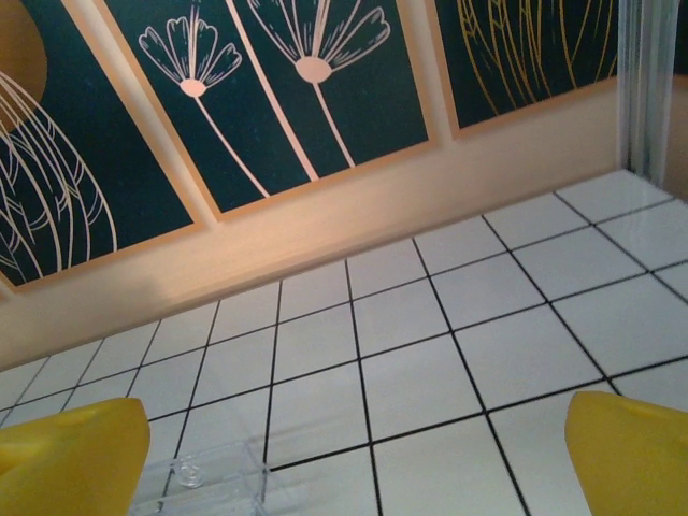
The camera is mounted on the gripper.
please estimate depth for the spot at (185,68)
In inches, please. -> 19.9 inches from the camera.
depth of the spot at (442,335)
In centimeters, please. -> Roughly 43.2 centimeters.
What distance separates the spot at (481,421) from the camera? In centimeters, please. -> 34.3 centimeters or so.
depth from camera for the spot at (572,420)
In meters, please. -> 0.090 meters or so.
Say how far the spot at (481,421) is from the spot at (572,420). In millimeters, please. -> Approximately 277 millimeters.
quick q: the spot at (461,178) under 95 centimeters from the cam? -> yes
